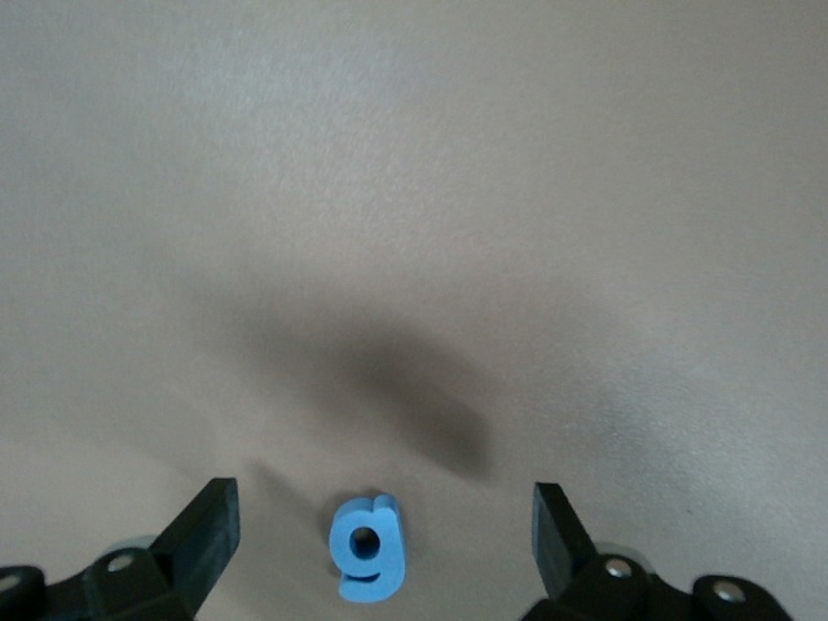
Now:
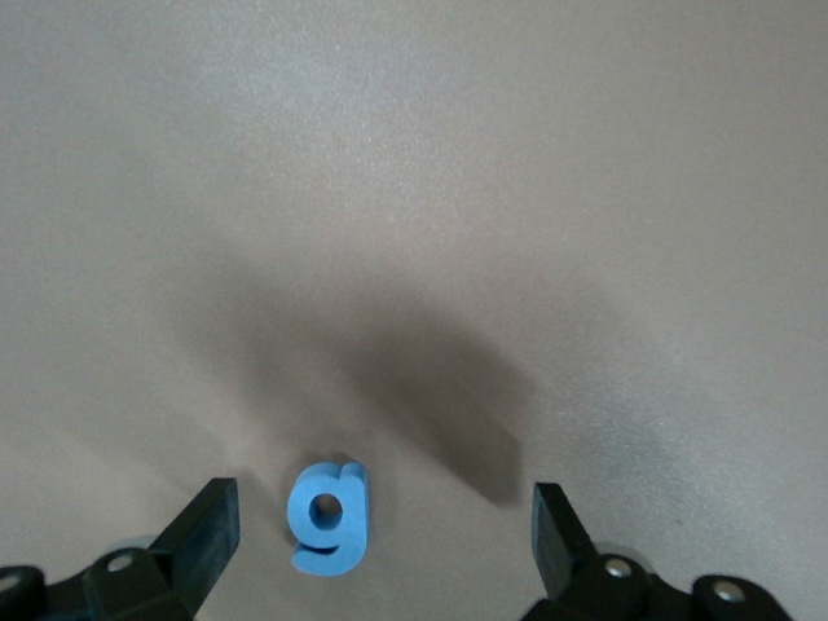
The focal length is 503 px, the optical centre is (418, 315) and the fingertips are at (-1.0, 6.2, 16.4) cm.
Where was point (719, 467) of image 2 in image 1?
[720, 457]
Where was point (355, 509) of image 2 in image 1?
[390, 538]
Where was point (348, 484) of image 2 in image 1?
[382, 515]
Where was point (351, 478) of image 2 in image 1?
[384, 510]
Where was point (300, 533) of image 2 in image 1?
[344, 565]
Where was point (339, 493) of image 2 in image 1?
[375, 525]
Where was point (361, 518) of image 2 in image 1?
[397, 545]
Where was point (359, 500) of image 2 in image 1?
[393, 529]
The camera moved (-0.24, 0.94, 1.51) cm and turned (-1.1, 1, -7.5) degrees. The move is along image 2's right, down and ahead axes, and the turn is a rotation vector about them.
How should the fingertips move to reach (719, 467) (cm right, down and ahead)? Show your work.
In image 1: (720, 457)
Lens distortion: small
Without the rotation = (720, 457) rotated by (1.1, -1, 7.5) degrees = (686, 482)
Parallax in x = 686 - 719 = -33 px
Pixels from centre = 686 - 418 = 268 px
Depth = (focal length * move right - pixels from centre * move ahead) / parallax = (503 * (-0.24) - 268 * 1.51) / (-33) = (-120.72 - 404.68) / (-33) = -525.4 / (-33) = 15.9 cm
Right of the camera ≈ 9.7 cm
Down from the camera ≈ 4.9 cm
Offset = (right, down, depth) - fingertips = (9.7, 4.9, 15.9) - (-1.0, 6.2, 16.4) = (10.7, -1.3, -0.5) cm
Between the fingers? no
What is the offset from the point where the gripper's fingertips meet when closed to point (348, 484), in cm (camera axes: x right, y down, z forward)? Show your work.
In image 1: (382, 515)
Lens distortion: small
Without the rotation = (382, 515) rotated by (1.1, -1, 7.5) degrees = (348, 497)
Parallax in y = 497 - 484 = 13 px
Pixels from centre = 497 - 315 = 182 px
Depth = (focal length * move down - pixels from centre * move ahead) / parallax = (503 * 0.94 - 182 * 1.51) / 13 = (472.82 - 274.82) / 13 = 198 / 13 = 15.2 cm
Right of the camera = (x - centre x) * depth / focal length = (348 - 418) * 15.2 / 503 = -2.1 cm
Down from the camera = (y - centre y) * depth / focal length = (484 - 315) * 15.2 / 503 = 5.1 cm
Offset = (right, down, depth) - fingertips = (-2.1, 5.1, 15.2) - (-1.0, 6.2, 16.4) = (-1.1, -1.1, -1.2) cm
Between the fingers? maybe
